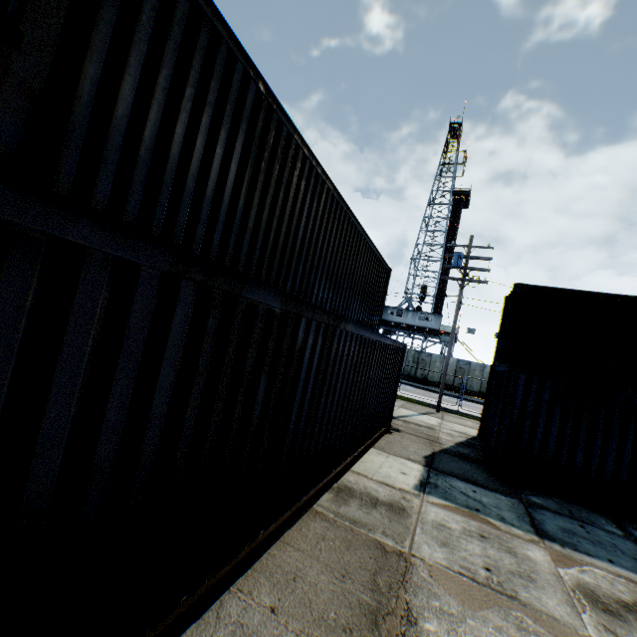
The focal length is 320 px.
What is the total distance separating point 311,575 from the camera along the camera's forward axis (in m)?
3.58

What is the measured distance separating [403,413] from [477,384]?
20.3m

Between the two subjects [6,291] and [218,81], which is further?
[218,81]

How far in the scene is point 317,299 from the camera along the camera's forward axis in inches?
291

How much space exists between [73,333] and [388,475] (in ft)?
22.7

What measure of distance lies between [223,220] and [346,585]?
4643 millimetres

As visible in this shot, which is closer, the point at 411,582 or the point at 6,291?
the point at 6,291

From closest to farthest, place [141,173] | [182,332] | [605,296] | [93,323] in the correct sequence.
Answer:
[93,323]
[182,332]
[141,173]
[605,296]

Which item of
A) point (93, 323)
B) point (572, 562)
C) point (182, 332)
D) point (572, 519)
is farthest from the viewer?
point (572, 519)

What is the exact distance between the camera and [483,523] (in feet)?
18.8

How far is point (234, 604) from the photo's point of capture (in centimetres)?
301

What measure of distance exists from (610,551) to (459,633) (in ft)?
15.1

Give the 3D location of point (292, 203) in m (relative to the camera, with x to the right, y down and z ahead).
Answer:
(-0.48, -2.08, 5.77)

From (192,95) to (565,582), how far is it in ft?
26.1

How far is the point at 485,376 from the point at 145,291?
113 feet

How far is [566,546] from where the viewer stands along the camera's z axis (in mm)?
5512

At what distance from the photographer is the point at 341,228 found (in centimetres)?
802

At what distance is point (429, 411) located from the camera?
16844 mm

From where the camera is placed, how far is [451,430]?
13203 mm

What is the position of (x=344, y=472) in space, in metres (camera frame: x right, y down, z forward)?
(0.54, 3.17, 6.57)

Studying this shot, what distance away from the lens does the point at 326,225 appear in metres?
7.21

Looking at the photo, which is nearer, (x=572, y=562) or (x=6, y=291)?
(x=6, y=291)

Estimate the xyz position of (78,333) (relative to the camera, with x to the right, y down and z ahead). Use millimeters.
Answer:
(-1189, 76, 1575)
